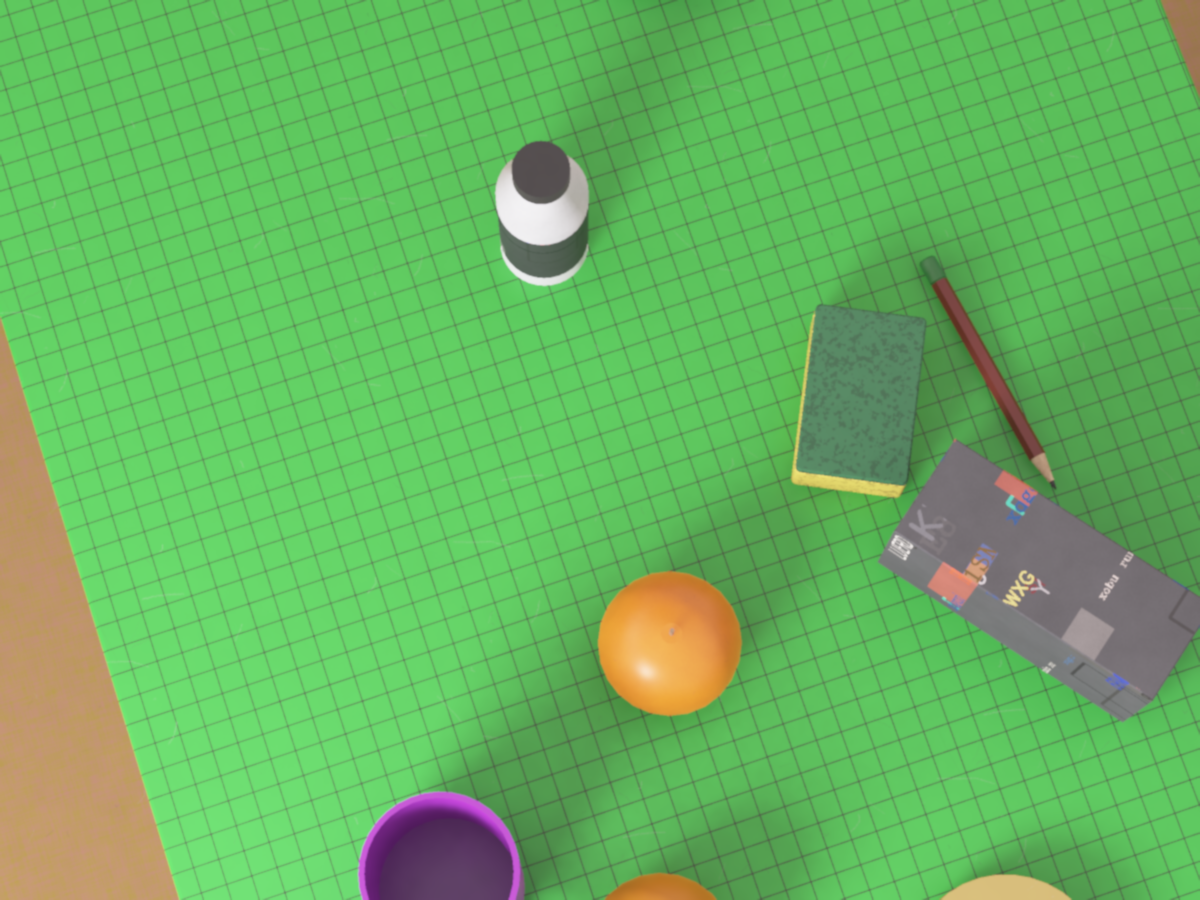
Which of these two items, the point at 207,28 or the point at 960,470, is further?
the point at 207,28

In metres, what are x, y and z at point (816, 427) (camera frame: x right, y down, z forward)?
(0.115, -0.012, 1.622)

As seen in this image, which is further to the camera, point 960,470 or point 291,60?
point 291,60

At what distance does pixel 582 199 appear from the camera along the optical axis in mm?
1583

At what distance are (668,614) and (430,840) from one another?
0.18 metres

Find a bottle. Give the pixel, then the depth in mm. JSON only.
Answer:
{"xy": [543, 214], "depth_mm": 1569}

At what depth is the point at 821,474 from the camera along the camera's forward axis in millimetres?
1620

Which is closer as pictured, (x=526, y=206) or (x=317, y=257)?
(x=526, y=206)

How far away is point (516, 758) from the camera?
1623 millimetres

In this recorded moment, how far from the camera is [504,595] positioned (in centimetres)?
164.1

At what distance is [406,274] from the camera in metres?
1.68

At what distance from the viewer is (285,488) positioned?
1653mm

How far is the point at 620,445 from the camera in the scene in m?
1.66

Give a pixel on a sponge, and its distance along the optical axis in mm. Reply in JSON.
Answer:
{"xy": [859, 400], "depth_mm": 1626}

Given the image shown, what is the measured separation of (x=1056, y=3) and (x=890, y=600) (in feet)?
1.16

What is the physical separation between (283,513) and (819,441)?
292mm

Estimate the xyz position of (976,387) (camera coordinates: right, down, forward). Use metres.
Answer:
(0.205, -0.034, 1.666)

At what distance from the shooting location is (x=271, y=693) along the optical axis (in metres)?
1.63

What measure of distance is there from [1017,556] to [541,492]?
26.5cm
